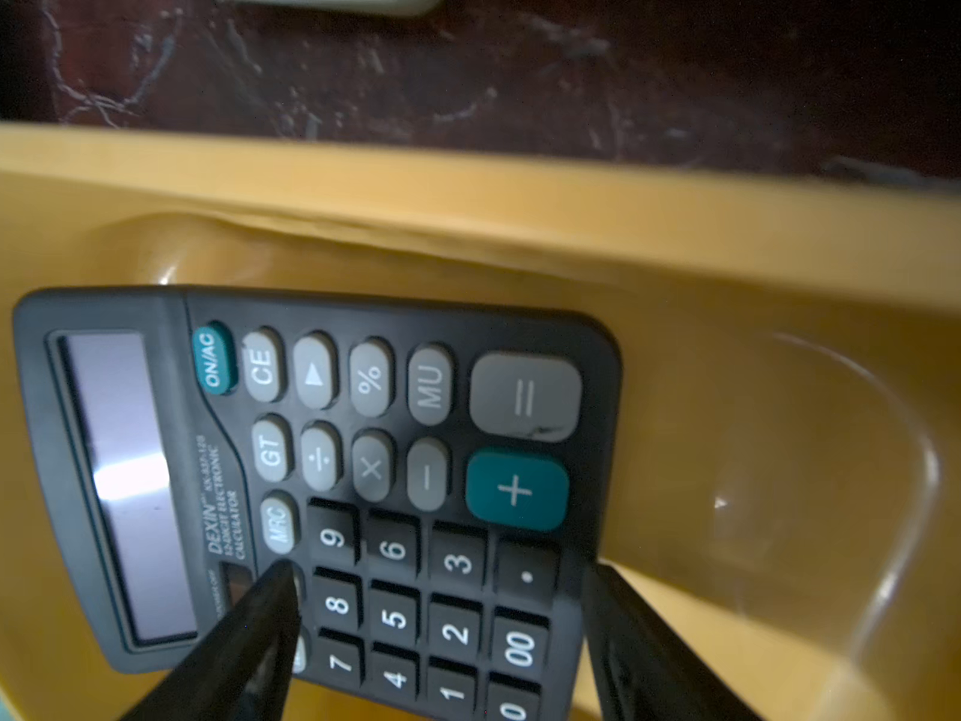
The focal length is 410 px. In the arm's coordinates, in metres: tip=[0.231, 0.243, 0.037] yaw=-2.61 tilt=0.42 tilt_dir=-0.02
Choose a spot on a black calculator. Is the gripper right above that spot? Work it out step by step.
Black calculator: pixel (368, 468)
Where the gripper would land: (445, 572)
Gap right in the image ≈ -0.019 m
Gap up in the image ≈ 0.024 m
Image right, in the arm's axes = (cos(yaw), sin(yaw)) = (cos(-2.61), sin(-2.61)) = (-0.862, -0.507)
Image up, in the arm's axes = (-sin(yaw), cos(yaw)) = (0.507, -0.862)
Move = gap right * image right + gap up * image up = -0.019 * (-0.862, -0.507) + 0.024 * (0.507, -0.862) = (0.029, -0.011) m
Goal = tip + move = (0.231, 0.243) + (0.029, -0.011) = (0.260, 0.232) m
Distance to move = sqrt(0.029^2 + (-0.011)^2) = 0.031 m
Lined up (within 0.02 m)? 0.031 >= 0.02, so no
